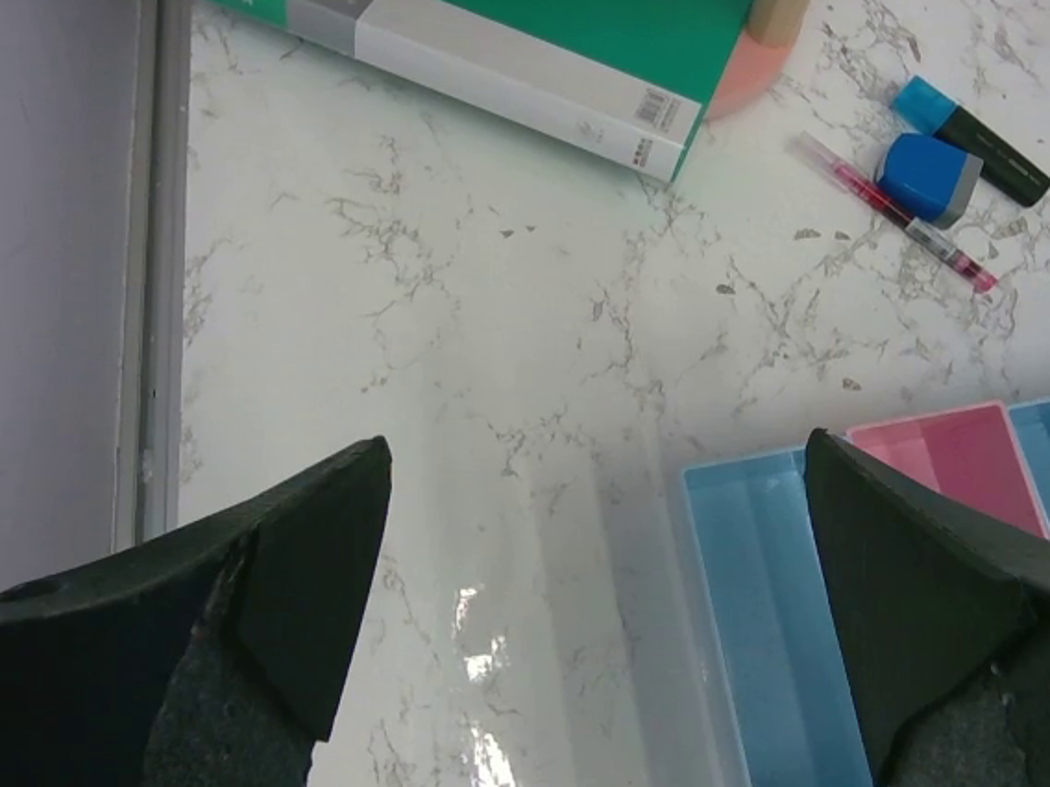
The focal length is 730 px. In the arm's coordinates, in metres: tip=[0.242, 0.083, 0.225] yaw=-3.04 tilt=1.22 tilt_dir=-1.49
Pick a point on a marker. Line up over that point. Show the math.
Marker: at (806, 146)
Where the gripper would land: (585, 547)
Gap right in the picture ≈ 0.135 m
Gap up in the picture ≈ 0.236 m
Picture right, in the arm's axes = (cos(yaw), sin(yaw)) = (cos(-3.04), sin(-3.04)) = (-0.995, -0.101)
Picture up, in the arm's axes = (-sin(yaw), cos(yaw)) = (0.101, -0.995)
Move = gap right × picture right + gap up × picture up = 0.135 × (-0.995, -0.101) + 0.236 × (0.101, -0.995) = (-0.110, -0.248) m
Goal = tip + move = (0.242, 0.083) + (-0.110, -0.248) = (0.132, -0.165) m
Distance to move = √((-0.110)² + (-0.248)²) = 0.271 m
Lined up already (within 0.02 m)? 0.271 ≥ 0.02, so no
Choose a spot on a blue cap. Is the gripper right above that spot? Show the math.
Blue cap: at (921, 102)
Where the gripper would land: (585, 547)
Gap right in the picture ≈ 0.204 m
Gap up in the picture ≈ 0.261 m
Picture right, in the arm's axes = (cos(yaw), sin(yaw)) = (cos(-3.04), sin(-3.04)) = (-0.995, -0.101)
Picture up, in the arm's axes = (-sin(yaw), cos(yaw)) = (0.101, -0.995)
Move = gap right × picture right + gap up × picture up = 0.204 × (-0.995, -0.101) + 0.261 × (0.101, -0.995) = (-0.177, -0.280) m
Goal = tip + move = (0.242, 0.083) + (-0.177, -0.280) = (0.065, -0.197) m
Distance to move = √((-0.177)² + (-0.280)²) = 0.331 m
Lined up (within 0.02 m)? 0.331 ≥ 0.02, so no
